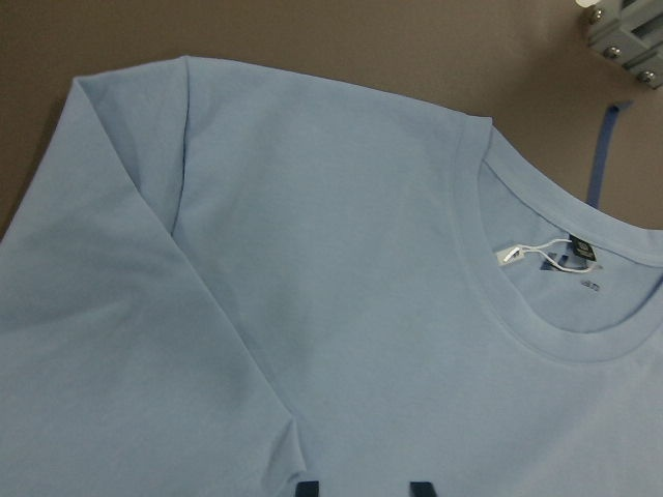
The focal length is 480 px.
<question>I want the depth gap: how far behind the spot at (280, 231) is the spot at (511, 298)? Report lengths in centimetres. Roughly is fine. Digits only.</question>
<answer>4</answer>
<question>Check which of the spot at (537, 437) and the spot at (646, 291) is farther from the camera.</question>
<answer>spot at (646, 291)</answer>
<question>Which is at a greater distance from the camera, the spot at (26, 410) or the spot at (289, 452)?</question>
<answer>spot at (289, 452)</answer>
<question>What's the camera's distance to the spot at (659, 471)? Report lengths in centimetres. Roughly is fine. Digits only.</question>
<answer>28</answer>
